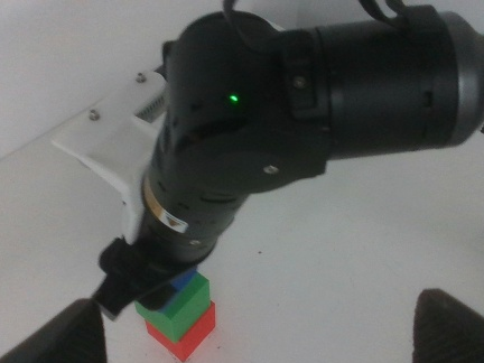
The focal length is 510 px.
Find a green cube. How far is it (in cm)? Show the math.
Position in the image: (173, 319)
Edges: (153, 325), (199, 275)
Size in the image = sqrt((199 - 153)**2 + (325 - 275)**2) = 68 px
Real size ~ 6.3 cm
Depth = focal length * real size / size in the image = 510 * 6.3 / 68 = 47.2 cm
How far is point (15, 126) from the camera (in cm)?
66.2
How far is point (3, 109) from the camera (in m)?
0.636
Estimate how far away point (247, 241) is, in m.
0.597
